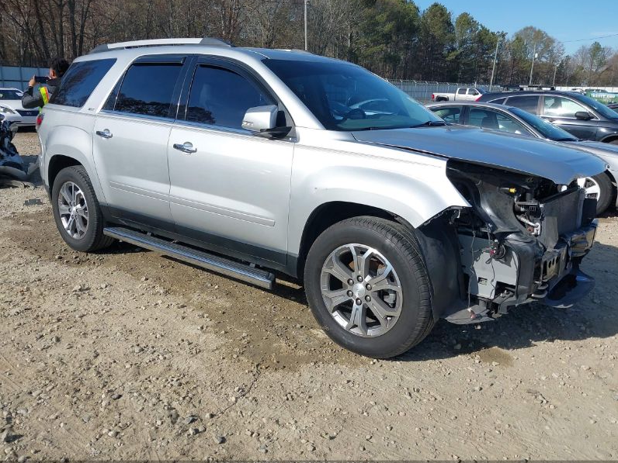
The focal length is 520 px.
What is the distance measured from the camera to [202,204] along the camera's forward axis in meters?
4.04

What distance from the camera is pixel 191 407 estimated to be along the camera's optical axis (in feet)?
9.46

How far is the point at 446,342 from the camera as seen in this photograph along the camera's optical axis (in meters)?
3.69

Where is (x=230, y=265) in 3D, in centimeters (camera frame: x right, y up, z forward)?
(-59, -26, 398)

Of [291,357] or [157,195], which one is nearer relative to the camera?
[291,357]

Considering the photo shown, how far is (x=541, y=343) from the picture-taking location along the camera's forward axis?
12.3 feet

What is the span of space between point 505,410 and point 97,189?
3929 millimetres

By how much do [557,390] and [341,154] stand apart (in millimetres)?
1945

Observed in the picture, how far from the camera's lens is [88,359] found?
3.35 metres

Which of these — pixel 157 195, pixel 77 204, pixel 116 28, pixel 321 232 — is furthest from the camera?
pixel 116 28

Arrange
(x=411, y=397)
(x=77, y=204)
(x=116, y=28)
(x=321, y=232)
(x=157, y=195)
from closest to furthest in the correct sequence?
(x=411, y=397) → (x=321, y=232) → (x=157, y=195) → (x=77, y=204) → (x=116, y=28)

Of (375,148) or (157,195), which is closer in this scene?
(375,148)

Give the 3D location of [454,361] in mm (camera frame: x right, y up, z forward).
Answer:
(954, -855, 3445)

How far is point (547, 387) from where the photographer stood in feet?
10.5

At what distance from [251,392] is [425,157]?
170cm

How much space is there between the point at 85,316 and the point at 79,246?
1520mm

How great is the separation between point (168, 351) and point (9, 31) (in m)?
50.6

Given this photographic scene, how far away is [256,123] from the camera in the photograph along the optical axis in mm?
3427

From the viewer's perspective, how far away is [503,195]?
121 inches

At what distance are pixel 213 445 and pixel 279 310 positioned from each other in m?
1.63

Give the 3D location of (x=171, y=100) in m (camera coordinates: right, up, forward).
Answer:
(-1.14, 1.08, 4.29)

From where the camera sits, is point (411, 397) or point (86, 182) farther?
point (86, 182)

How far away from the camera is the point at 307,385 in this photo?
124 inches
